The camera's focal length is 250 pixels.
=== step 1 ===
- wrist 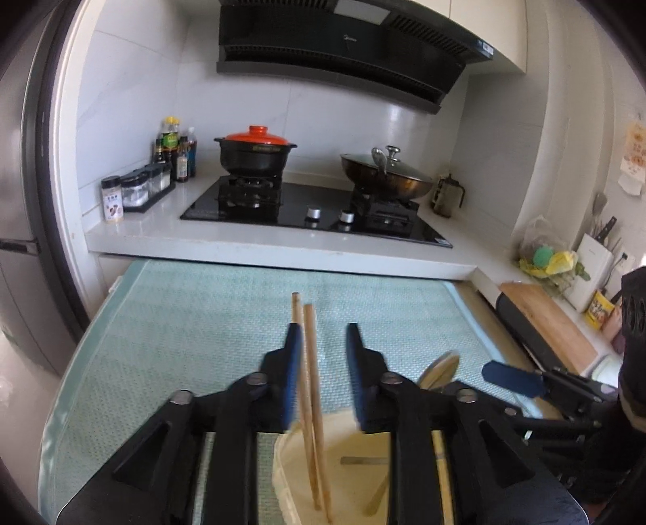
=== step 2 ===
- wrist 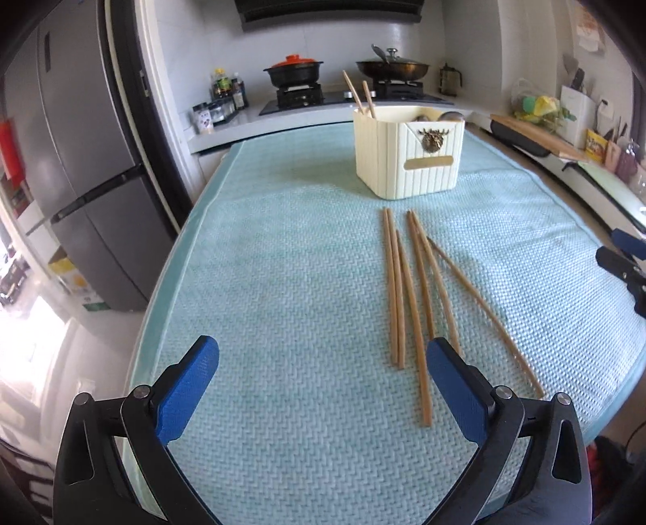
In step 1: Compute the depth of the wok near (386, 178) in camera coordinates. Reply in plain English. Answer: From where the picture was taken, the wok near (386, 178) is about 64 centimeters away.
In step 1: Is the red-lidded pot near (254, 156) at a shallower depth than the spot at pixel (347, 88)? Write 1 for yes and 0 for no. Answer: 1
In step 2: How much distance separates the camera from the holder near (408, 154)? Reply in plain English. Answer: Judging by eye, the holder near (408, 154) is 32 centimeters from the camera.
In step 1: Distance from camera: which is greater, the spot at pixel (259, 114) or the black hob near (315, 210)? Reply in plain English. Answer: Of the spot at pixel (259, 114) and the black hob near (315, 210), the more remote from the camera is the spot at pixel (259, 114).
